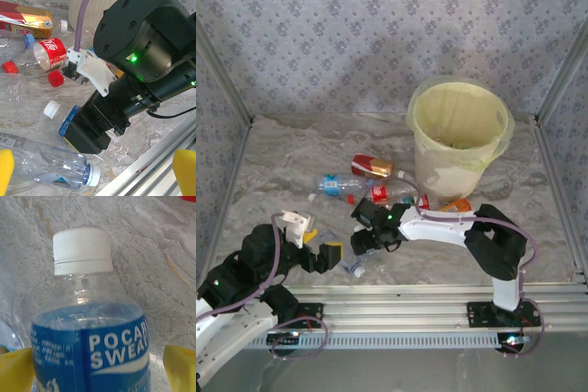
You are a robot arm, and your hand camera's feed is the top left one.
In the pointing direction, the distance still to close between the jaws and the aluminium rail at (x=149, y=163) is 18.1 centimeters.
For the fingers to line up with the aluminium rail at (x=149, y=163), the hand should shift 12.5 centimeters to the right.
